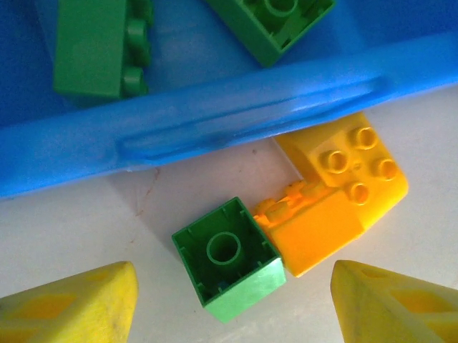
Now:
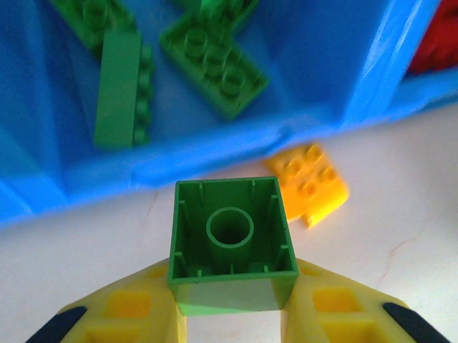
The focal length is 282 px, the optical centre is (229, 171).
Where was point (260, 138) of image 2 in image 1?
[339, 94]
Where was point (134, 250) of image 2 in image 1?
[128, 249]
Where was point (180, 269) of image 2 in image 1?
on the gripper
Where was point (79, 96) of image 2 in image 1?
[36, 17]
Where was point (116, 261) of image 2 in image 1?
[102, 263]
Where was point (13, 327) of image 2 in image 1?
out of view
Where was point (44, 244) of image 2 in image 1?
out of view
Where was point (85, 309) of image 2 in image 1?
on the gripper
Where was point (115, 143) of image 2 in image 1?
[91, 93]
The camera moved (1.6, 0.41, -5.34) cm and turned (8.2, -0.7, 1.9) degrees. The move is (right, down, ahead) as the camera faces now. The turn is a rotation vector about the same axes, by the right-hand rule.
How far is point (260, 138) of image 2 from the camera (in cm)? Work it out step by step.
In image 1: (339, 94)
Lens distortion: small
Corrected for the turn = (339, 94) rotated by (-8.2, 0.7, -1.9) degrees = (338, 132)
Disparity in x = 338 - 260 = 78 px
Pixels from centre = 338 - 229 = 109 px
Depth = (focal length * move right - pixels from centre * move ahead) / disparity = (282 * 1.6 - 109 * (-5.34)) / 78 = (451.2 - (-582.06)) / 78 = 1033.26 / 78 = 13.2 cm
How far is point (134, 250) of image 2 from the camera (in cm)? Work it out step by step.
In image 1: (128, 249)
Lens distortion: small
Corrected for the turn = (128, 249) rotated by (-8.2, 0.7, -1.9) degrees = (130, 298)
Disparity in y = 298 - 250 = 48 px
Pixels from centre = 298 - 171 = 127 px
Depth = (focal length * move down - pixels from centre * move ahead) / disparity = (282 * 0.41 - 127 * (-5.34)) / 48 = (115.62 - (-678.18)) / 48 = 793.8 / 48 = 16.5 cm
